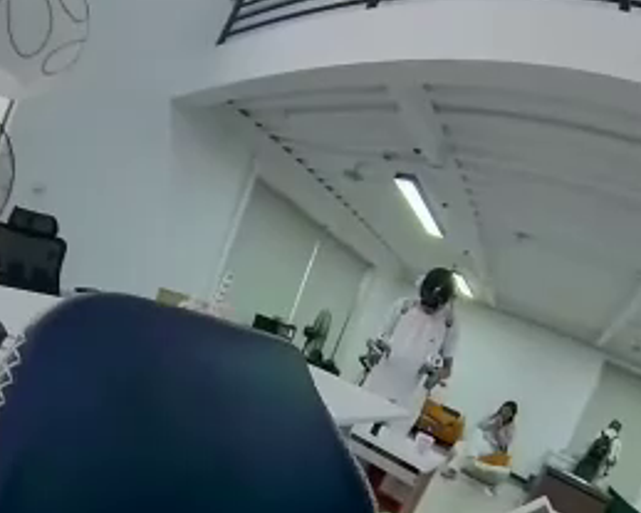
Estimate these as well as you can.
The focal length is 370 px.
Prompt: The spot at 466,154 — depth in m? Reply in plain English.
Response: Approximately 3.16 m.

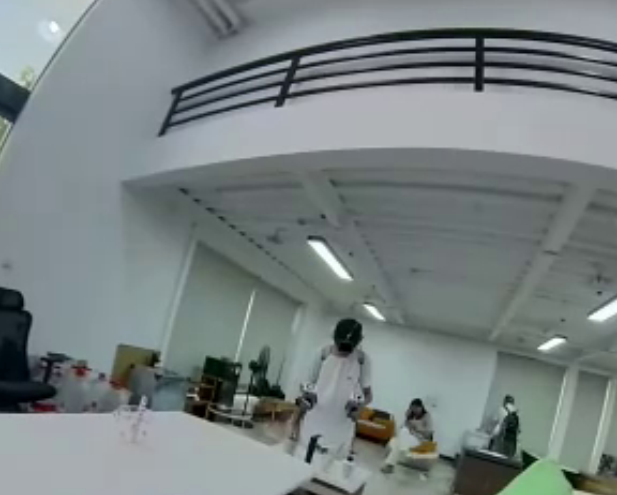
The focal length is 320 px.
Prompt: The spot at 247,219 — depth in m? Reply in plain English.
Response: Approximately 4.21 m.

